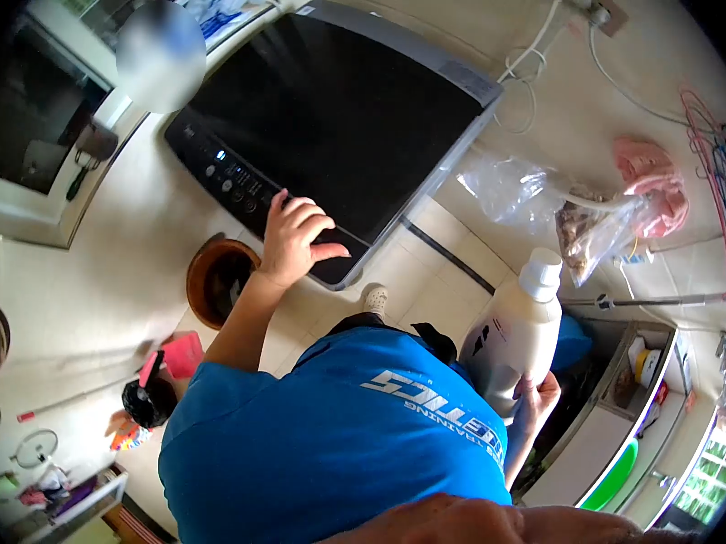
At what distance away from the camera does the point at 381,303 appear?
1311 millimetres

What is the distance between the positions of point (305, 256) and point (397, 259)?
3.292 ft

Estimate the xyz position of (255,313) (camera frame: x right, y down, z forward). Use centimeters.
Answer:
(-14.5, 5.6, 35.4)

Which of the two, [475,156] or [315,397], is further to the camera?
[475,156]

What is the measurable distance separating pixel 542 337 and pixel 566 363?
1.19 meters

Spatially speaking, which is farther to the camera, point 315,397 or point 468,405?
point 468,405

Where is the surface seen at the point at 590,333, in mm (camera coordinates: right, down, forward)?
(1197, 307, 1079)

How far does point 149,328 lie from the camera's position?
105.6 centimetres

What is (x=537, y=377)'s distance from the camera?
313 millimetres

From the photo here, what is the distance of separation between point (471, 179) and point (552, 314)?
52.6 centimetres

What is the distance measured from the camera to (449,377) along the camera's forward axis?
0.30 metres

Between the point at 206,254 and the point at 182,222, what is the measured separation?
263mm

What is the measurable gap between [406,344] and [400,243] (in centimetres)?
106.1

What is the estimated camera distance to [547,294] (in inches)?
12.18

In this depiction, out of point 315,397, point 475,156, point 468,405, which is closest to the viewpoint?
point 315,397

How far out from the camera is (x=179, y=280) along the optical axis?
3.723 feet

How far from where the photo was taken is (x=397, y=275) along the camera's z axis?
4.371 ft

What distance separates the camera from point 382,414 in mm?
202

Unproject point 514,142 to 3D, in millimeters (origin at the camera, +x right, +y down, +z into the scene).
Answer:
(432, -372, 647)

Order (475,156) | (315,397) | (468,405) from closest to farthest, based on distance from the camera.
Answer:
1. (315,397)
2. (468,405)
3. (475,156)

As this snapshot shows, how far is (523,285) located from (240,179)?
482 mm

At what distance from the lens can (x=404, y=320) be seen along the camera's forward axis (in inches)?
52.07
